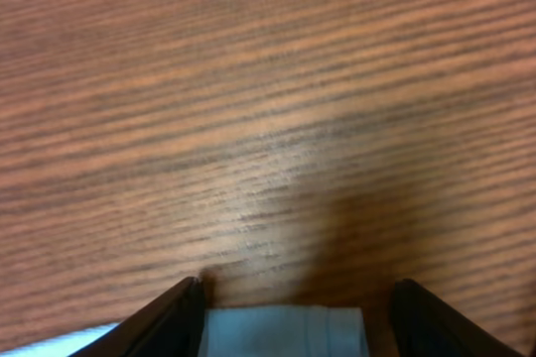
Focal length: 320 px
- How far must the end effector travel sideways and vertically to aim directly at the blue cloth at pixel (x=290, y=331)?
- left 0.2 centimetres, down 1.2 centimetres
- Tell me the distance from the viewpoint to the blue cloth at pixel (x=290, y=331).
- 9.7 centimetres
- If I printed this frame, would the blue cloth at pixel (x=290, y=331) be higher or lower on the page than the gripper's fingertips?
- lower
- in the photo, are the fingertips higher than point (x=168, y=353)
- yes
